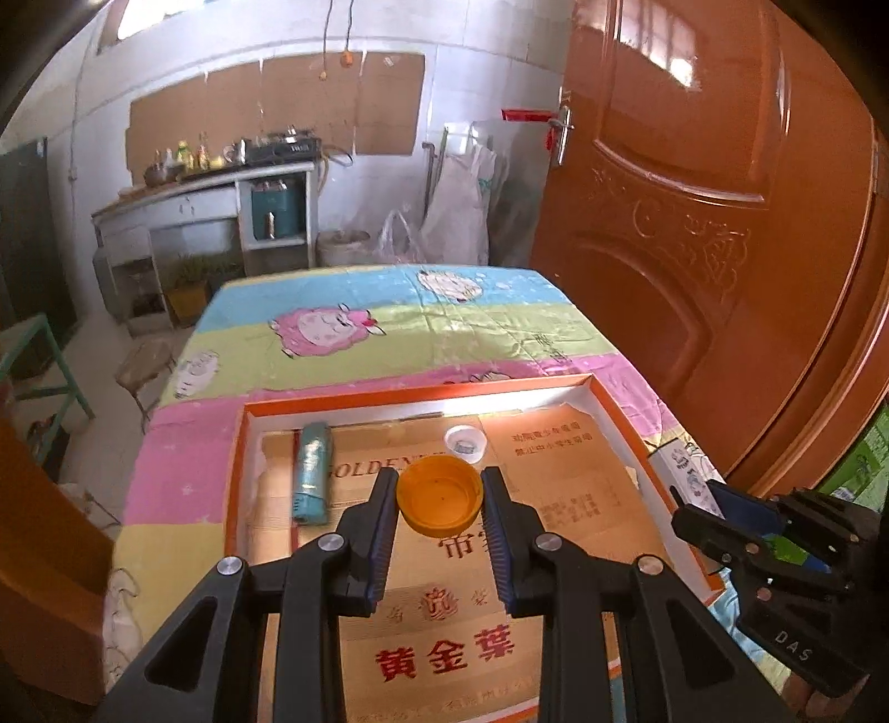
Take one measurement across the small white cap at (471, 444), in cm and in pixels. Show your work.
Physical span ~ 3.2 cm
Opposite edges: (447, 431), (485, 452)
Span in pixels = sqrt((485 - 447)**2 + (452 - 431)**2) = 43 px
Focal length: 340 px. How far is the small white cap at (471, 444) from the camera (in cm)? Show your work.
Depth = focal length * physical span / span in pixels = 340 * 3.2 / 43 = 25.3 cm
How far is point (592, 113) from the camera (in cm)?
57.8
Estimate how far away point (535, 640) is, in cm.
15.3
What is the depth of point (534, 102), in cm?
143.8
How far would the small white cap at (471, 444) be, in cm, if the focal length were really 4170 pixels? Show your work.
Depth = focal length * physical span / span in pixels = 4170 * 3.2 / 43 = 310.3 cm
